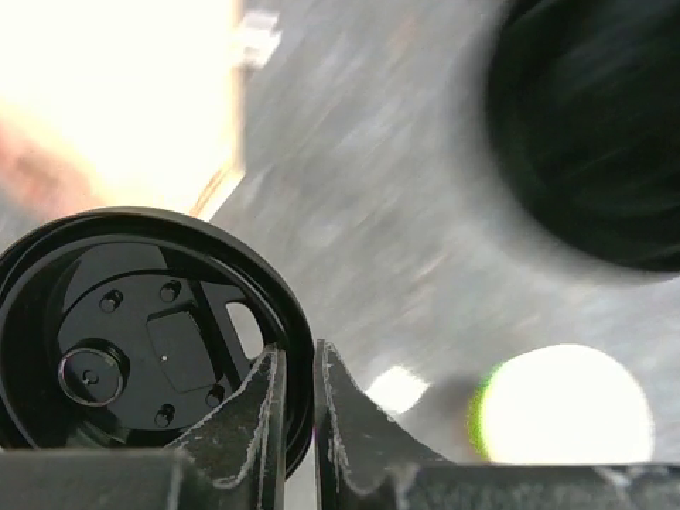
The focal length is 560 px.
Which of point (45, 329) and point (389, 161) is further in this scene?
point (389, 161)

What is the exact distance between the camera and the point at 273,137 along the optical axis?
43.4 centimetres

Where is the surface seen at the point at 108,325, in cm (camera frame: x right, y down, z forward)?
(-6.4, 1.9, 14.8)

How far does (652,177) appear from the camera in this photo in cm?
47.0

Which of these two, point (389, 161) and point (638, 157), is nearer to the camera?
point (389, 161)

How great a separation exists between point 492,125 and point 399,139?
0.08 m

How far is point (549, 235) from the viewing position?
442mm

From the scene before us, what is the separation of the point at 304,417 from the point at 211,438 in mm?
65

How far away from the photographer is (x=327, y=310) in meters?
0.40

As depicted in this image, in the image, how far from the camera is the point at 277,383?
112mm

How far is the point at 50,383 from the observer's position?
0.498ft

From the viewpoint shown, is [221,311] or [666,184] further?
[666,184]

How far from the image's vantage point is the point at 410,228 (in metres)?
0.43

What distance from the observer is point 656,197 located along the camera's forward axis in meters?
0.47

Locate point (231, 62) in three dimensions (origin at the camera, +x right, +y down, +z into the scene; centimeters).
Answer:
(-8.8, -15.4, 44.9)

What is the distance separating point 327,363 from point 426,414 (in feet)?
0.92

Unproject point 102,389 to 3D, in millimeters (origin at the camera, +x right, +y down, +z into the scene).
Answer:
(-68, 39, 153)

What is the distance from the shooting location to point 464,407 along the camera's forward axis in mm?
390

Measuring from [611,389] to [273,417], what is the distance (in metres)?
0.28

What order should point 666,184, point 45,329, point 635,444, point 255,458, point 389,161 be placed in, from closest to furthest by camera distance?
point 255,458, point 45,329, point 635,444, point 389,161, point 666,184

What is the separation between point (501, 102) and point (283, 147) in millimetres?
186

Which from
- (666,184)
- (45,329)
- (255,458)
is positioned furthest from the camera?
(666,184)

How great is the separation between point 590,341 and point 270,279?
1.167ft
